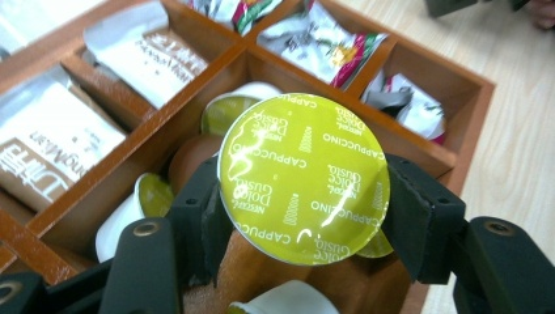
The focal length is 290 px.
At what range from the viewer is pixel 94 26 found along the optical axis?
13.8 cm

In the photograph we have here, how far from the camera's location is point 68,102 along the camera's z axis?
0.441 feet

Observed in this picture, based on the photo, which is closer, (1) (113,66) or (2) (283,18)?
(1) (113,66)

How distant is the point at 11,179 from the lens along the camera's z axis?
11.7 centimetres

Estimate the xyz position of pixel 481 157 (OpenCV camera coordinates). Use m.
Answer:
(0.143, 0.000, 0.198)

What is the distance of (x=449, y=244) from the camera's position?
0.070 metres

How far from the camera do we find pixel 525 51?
260 mm

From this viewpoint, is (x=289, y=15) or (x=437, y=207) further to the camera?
(x=289, y=15)

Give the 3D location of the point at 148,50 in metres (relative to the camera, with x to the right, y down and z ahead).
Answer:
(-0.070, -0.058, 0.154)

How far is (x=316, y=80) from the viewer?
0.480ft

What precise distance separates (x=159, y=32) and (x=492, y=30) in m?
0.299

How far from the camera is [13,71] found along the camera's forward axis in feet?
0.429

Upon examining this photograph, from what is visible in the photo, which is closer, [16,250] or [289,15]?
[16,250]

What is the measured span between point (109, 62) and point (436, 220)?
154mm

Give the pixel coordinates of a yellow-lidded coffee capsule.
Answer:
(301, 178)

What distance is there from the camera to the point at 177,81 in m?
0.149

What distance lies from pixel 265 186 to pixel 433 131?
0.393 ft

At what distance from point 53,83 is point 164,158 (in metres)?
0.063
